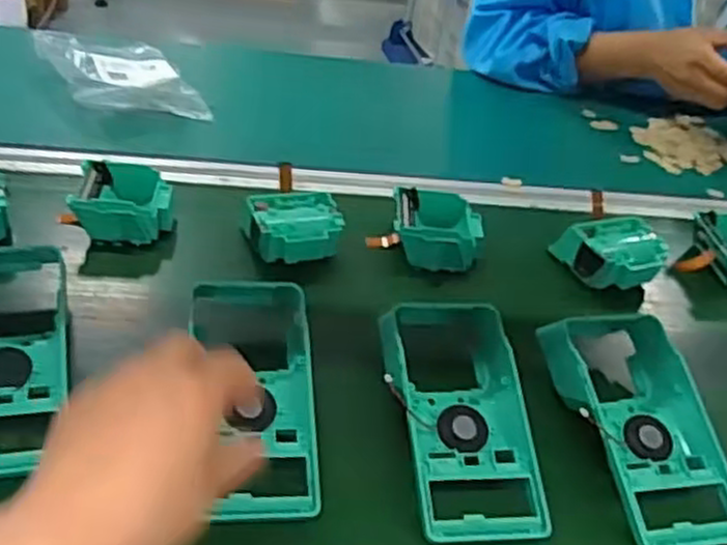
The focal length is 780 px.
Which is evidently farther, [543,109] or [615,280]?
[543,109]

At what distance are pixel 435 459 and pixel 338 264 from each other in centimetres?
24.0

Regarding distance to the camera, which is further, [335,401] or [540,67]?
[540,67]

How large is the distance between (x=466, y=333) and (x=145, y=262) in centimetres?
27.8

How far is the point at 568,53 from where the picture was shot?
3.325ft

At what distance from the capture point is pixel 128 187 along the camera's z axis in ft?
2.275

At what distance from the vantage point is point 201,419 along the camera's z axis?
0.973ft

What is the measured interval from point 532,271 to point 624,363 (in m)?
0.130

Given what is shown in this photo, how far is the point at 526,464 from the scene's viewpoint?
50.4cm

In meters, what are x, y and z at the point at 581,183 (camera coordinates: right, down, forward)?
(0.248, -0.100, 0.919)

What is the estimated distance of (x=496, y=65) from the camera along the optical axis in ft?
3.492

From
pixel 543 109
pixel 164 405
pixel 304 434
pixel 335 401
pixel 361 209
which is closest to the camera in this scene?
pixel 164 405

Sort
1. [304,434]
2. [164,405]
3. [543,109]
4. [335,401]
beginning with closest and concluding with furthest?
1. [164,405]
2. [304,434]
3. [335,401]
4. [543,109]

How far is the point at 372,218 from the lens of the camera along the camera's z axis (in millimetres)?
736

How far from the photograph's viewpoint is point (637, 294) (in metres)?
0.734

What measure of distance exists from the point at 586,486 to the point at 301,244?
290mm

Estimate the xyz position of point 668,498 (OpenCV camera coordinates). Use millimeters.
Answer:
(203, 152, 523)

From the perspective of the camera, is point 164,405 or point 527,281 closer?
point 164,405

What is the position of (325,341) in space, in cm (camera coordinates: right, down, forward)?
(-3.0, 5.3, 59.6)

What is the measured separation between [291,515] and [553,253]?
0.389 m

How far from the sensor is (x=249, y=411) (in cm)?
50.4

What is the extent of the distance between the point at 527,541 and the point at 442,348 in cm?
15.9

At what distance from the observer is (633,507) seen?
49.4cm
